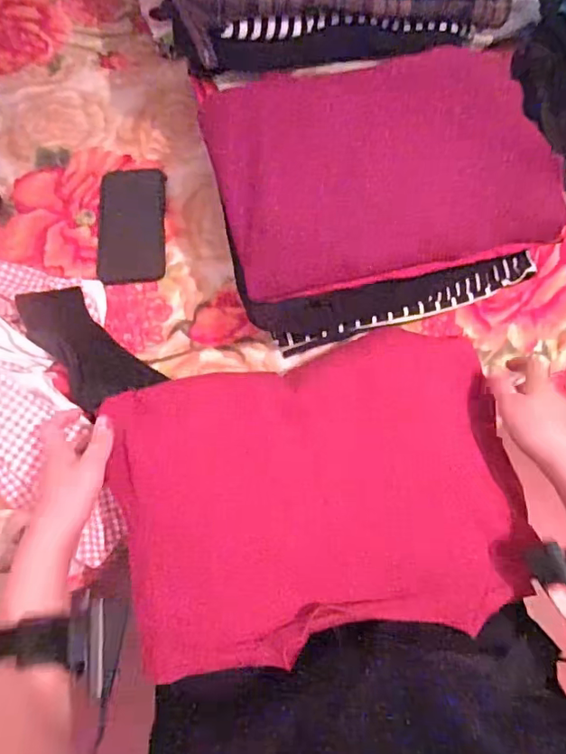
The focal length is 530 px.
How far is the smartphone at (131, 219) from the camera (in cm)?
65.1
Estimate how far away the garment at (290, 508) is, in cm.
49.0
